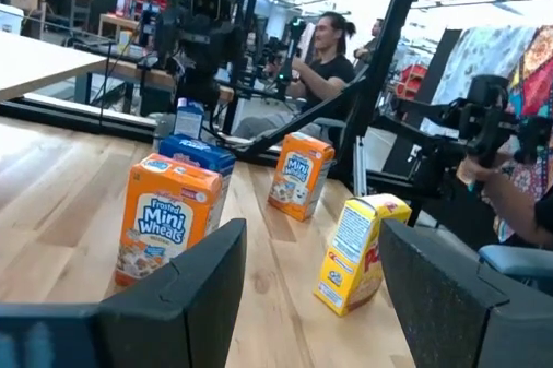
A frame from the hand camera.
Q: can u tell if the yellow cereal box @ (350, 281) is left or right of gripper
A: I'd say right.
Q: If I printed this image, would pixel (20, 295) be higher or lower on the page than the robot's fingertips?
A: In the image, pixel (20, 295) appears lower than the robot's fingertips.
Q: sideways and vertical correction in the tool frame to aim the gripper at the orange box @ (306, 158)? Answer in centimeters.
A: You'd move 2 cm right and 11 cm down.
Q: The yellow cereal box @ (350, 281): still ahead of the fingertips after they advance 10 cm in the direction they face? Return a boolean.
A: true
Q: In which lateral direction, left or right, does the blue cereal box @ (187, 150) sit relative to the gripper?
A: left
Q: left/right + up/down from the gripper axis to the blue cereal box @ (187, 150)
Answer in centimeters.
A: Shift 11 cm left and 5 cm down.
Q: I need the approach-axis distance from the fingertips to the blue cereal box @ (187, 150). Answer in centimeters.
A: 26 cm forward.
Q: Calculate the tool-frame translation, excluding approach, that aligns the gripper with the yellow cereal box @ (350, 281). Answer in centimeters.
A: Move 6 cm right and 17 cm down.
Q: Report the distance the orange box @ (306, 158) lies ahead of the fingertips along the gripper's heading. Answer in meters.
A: Approx. 0.43 m.
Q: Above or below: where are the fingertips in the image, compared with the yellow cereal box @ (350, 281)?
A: In the image, the fingertips are above the yellow cereal box @ (350, 281).
